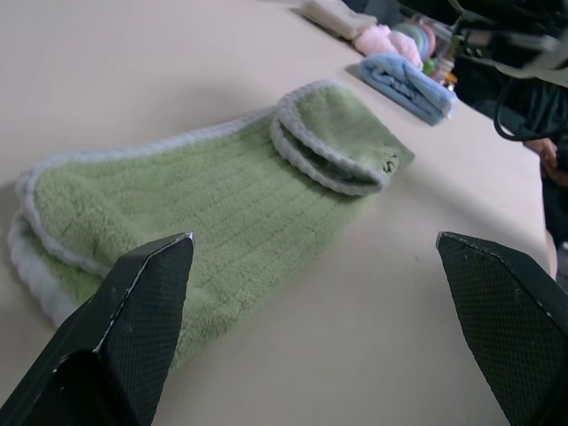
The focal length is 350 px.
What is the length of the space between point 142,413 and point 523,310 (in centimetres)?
7.5

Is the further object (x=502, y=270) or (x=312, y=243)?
(x=312, y=243)

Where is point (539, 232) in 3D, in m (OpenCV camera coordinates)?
(0.291, 0.021, 0.392)

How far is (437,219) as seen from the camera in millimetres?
314

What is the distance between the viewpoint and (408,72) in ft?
1.778

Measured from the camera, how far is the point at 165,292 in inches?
3.15

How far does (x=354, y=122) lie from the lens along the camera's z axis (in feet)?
1.049

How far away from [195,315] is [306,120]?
0.182 metres

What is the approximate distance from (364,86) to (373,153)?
280mm

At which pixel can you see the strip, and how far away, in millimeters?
(223, 204), 206 millimeters

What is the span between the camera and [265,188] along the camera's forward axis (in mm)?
236

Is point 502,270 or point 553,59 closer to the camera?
point 502,270

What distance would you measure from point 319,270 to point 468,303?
4.77 inches

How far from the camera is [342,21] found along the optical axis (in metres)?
0.676

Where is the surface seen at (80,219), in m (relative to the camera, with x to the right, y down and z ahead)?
(-0.083, 0.002, 0.139)

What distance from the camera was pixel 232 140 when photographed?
10.37 inches

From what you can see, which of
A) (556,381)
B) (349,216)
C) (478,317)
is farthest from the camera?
(349,216)

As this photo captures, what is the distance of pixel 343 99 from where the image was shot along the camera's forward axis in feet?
1.052
